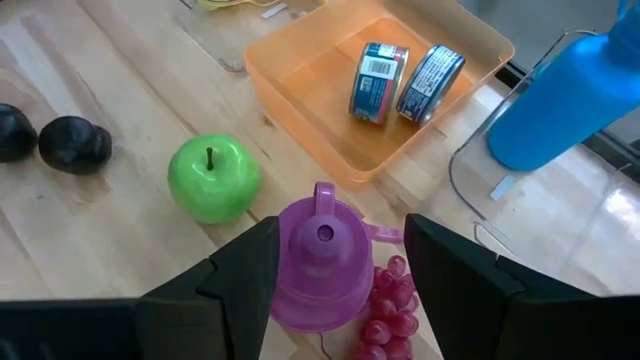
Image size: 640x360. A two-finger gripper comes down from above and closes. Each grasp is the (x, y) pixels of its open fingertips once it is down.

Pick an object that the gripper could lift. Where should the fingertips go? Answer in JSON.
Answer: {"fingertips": [[47, 179], [114, 123]]}

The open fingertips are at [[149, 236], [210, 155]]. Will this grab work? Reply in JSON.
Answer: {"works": false, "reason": "finger_hits_object"}

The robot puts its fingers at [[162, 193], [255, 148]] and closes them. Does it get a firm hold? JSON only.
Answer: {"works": true}

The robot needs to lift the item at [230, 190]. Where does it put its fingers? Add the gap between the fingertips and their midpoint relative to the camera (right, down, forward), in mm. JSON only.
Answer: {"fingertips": [[173, 208], [252, 148]], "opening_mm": 87, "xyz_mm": [-93, 0, 291]}

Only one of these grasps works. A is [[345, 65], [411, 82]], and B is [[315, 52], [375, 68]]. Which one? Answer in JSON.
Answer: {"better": "A", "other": "finger_hits_object"}

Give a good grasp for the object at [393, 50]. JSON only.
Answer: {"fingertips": [[345, 73], [407, 90]]}

